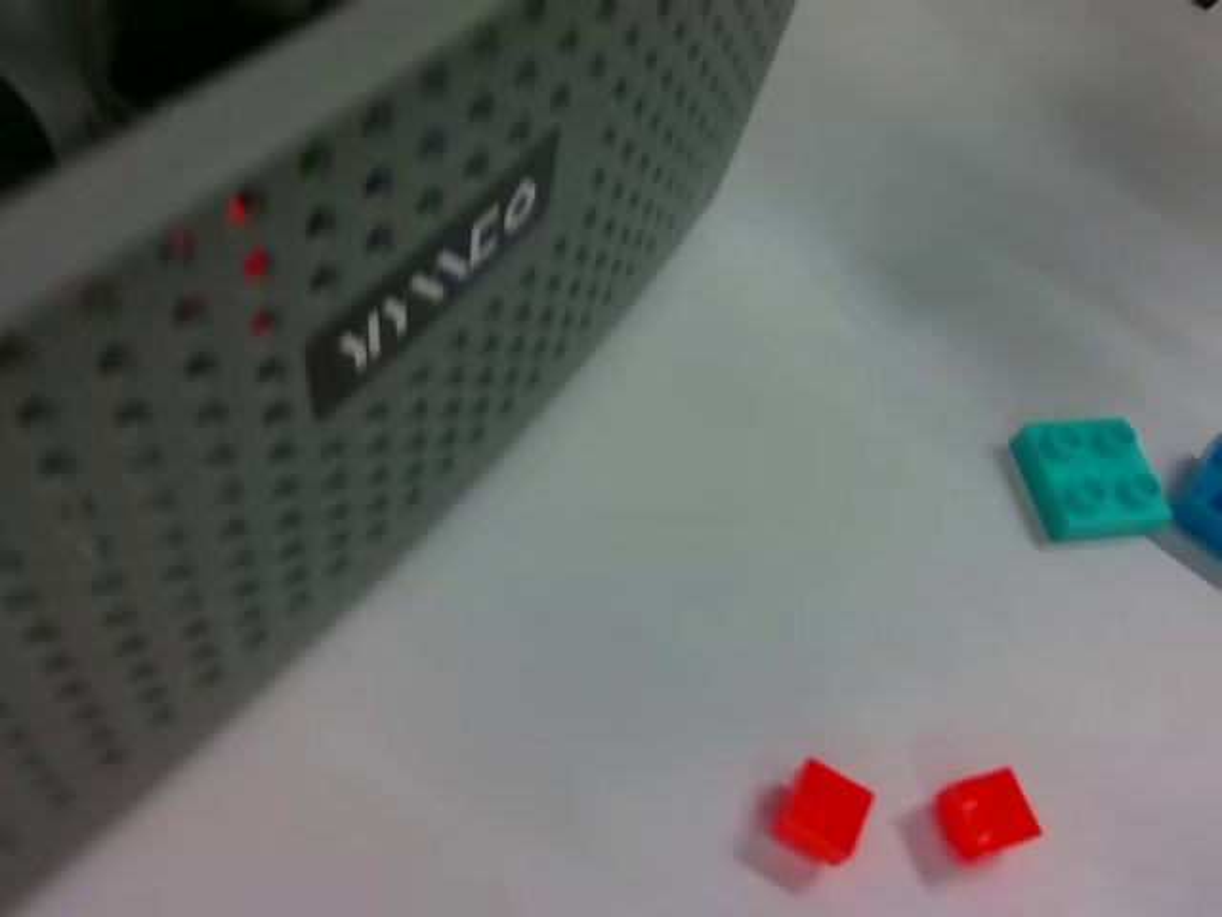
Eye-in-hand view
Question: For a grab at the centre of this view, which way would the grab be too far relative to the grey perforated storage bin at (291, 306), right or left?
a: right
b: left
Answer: a

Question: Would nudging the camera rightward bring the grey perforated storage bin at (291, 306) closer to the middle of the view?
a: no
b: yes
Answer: a

